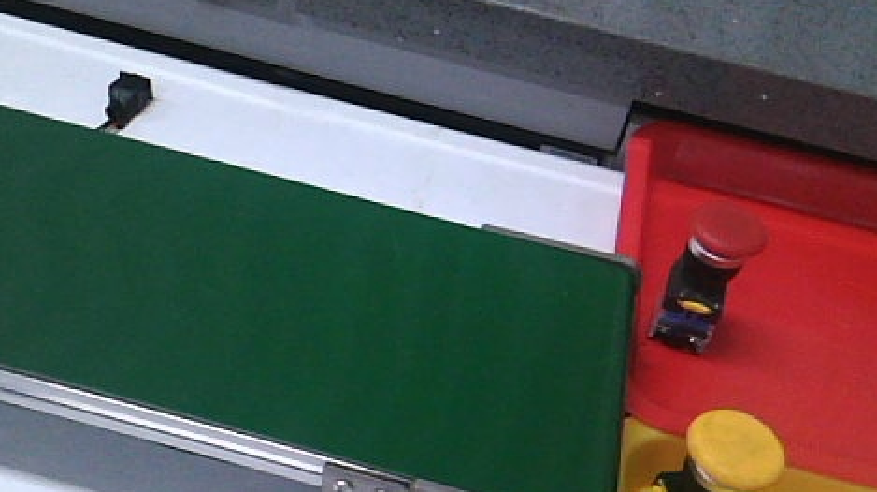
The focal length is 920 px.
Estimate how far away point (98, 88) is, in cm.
59.8
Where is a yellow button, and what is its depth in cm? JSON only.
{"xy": [737, 455], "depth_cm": 35.9}
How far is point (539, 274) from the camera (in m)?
0.426
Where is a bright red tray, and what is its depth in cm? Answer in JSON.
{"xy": [859, 337], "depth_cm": 52.0}
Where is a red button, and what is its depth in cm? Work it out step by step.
Pixel: (726, 227)
Opposite edges: (692, 231), (765, 231)
Apparent size = 765 - 692 = 73 px
Actual size: about 3.6 cm
Depth = focal length * actual size / apparent size = 920 * 3.6 / 73 = 45.4 cm
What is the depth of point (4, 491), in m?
0.398
